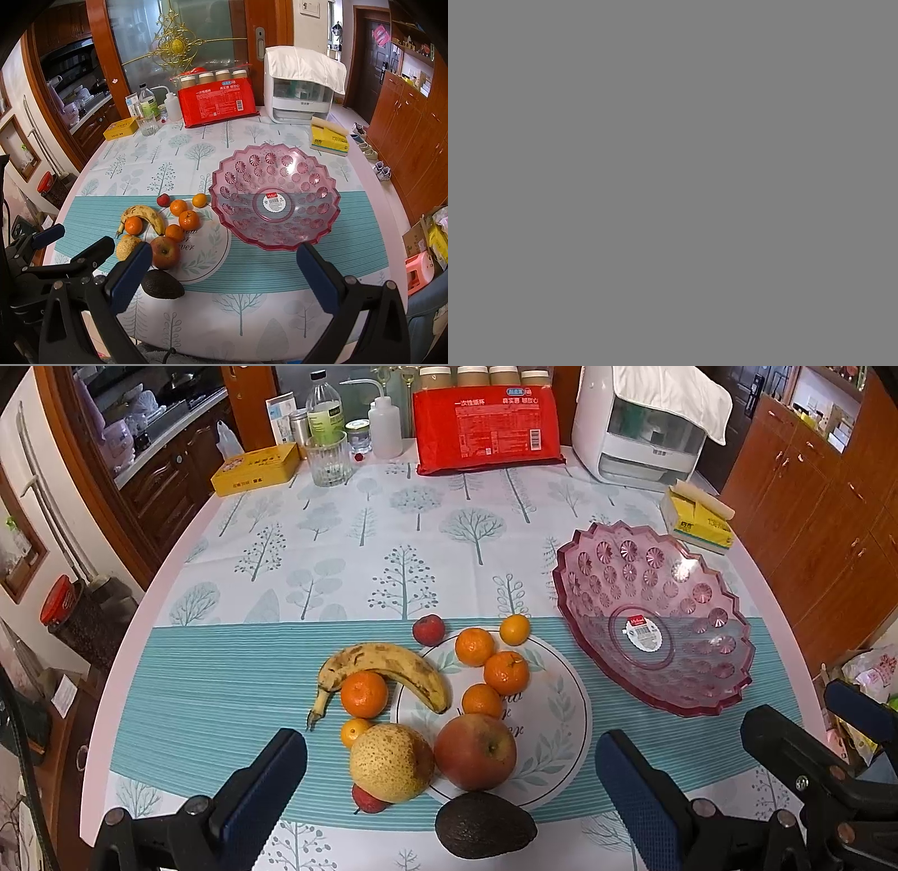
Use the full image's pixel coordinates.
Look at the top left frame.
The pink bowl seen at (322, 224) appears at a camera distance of 11.2 in.
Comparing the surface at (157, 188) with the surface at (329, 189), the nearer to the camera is the surface at (329, 189).
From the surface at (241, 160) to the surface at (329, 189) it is 8.6 in.
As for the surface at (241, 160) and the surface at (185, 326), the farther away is the surface at (241, 160).
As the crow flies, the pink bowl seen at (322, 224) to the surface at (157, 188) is 16.3 in.
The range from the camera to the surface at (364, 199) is 14.2 in.
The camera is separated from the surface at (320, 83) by 16.0 in.
